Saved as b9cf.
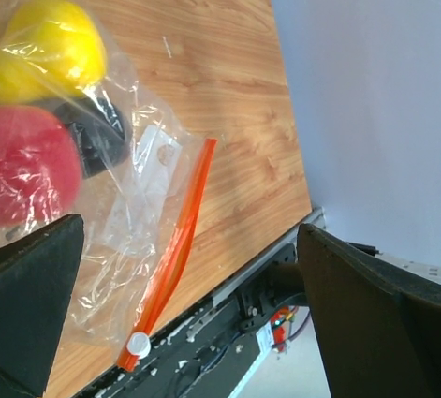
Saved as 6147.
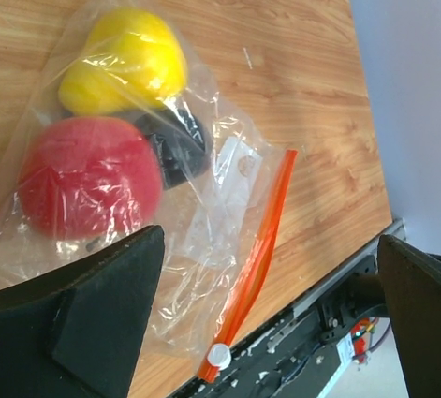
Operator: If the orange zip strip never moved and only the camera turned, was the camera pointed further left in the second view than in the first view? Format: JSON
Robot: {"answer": "yes"}
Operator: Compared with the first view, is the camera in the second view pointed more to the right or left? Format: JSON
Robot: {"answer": "left"}
